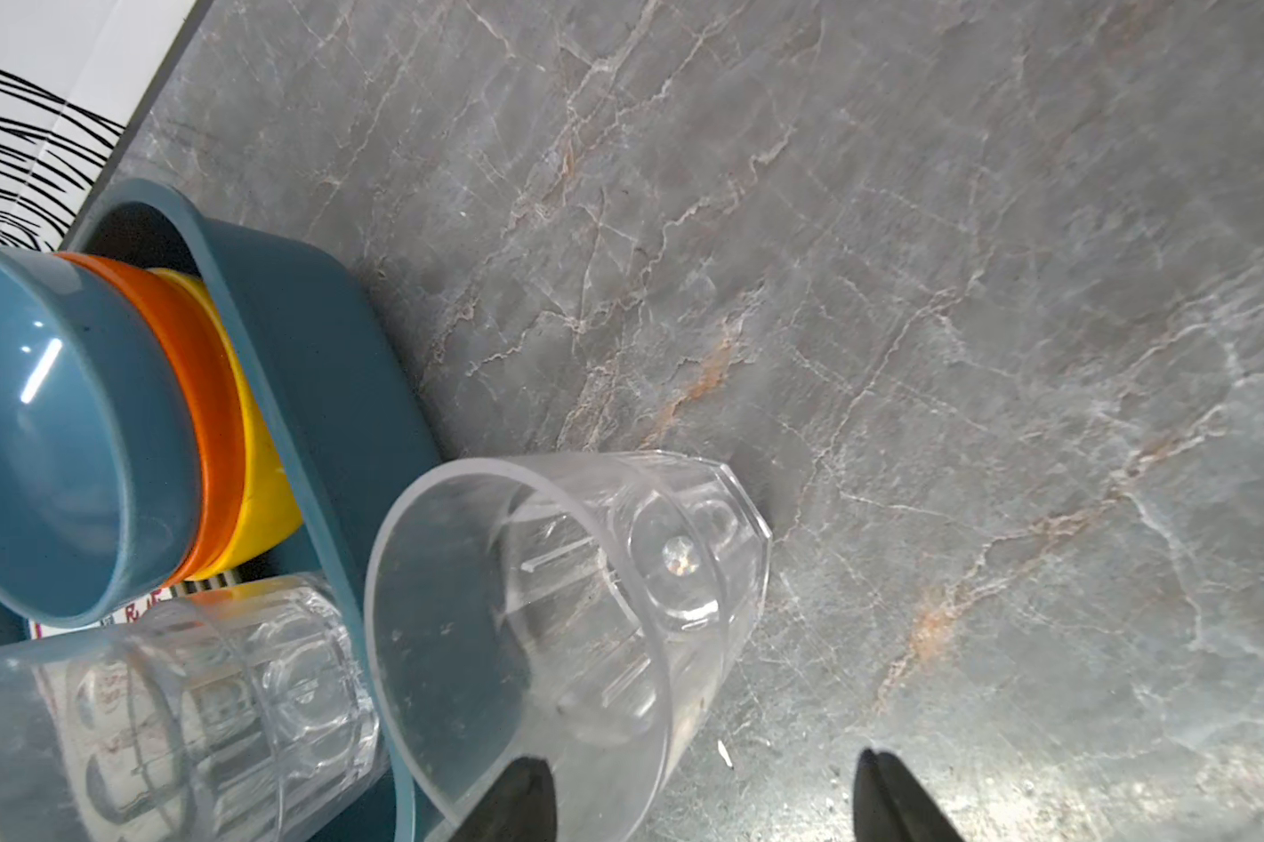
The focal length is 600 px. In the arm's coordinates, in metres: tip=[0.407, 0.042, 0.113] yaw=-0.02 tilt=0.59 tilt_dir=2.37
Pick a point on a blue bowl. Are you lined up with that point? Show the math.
Blue bowl: at (36, 392)
Where the gripper would land: (840, 589)
Gap right in the image ≈ -0.277 m
Gap up in the image ≈ 0.059 m
Image right, in the arm's axes = (cos(yaw), sin(yaw)) = (cos(-0.02), sin(-0.02)) = (1.000, -0.020)
Image up, in the arm's axes = (-sin(yaw), cos(yaw)) = (0.020, 1.000)
Move = gap right × image right + gap up × image up = -0.277 × (1.000, -0.020) + 0.059 × (0.020, 1.000) = (-0.276, 0.065) m
Goal = tip + move = (0.407, 0.042) + (-0.276, 0.065) = (0.131, 0.107) m
Length of the move = √((-0.276)² + 0.065²) = 0.284 m
Lined up (within 0.02 m)? 0.284 ≥ 0.02, so no
